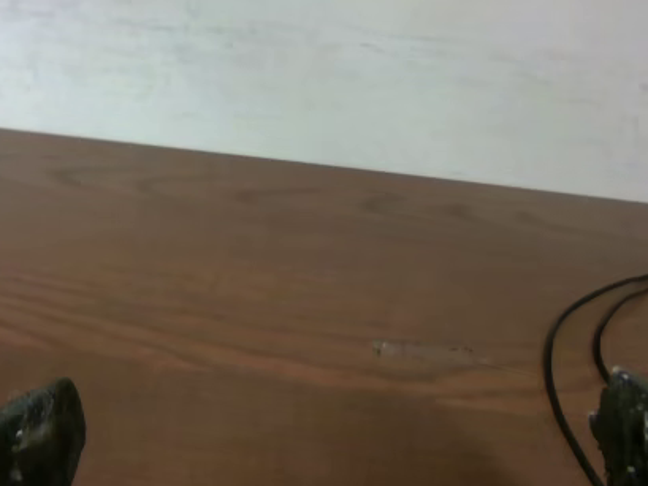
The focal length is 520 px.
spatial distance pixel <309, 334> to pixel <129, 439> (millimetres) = 135
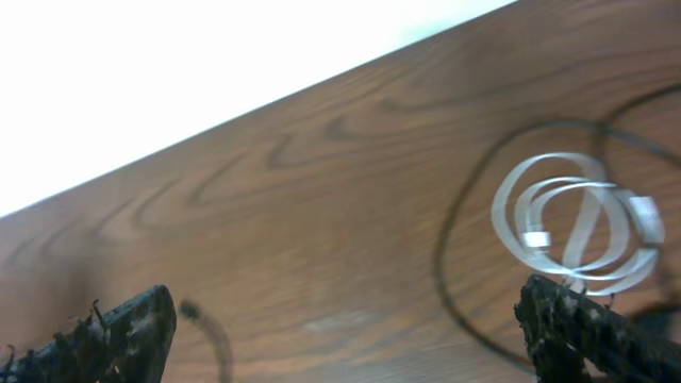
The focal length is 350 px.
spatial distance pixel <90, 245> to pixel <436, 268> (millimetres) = 528
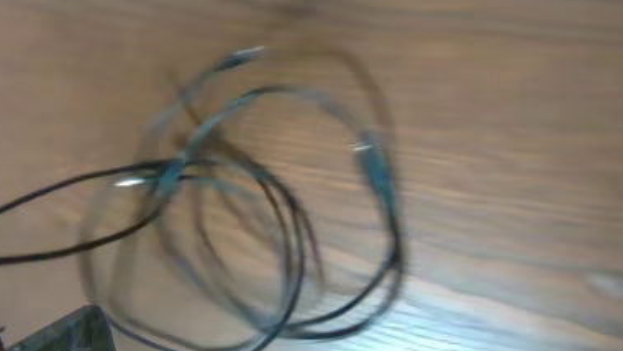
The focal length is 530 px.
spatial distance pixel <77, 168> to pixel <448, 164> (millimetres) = 357
